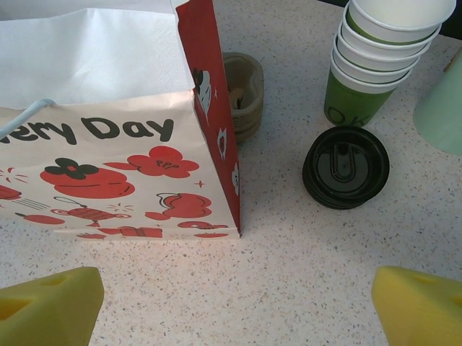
1. What would the coordinates of the black lid be in the camera's reference frame (x forward, y left, z up), in m?
(0.331, -0.136, 0.014)
2. Write the position of the green cup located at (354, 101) relative to the camera as x, y, z, in m, using the axes x forward, y left, z up.
(0.331, -0.144, 0.088)
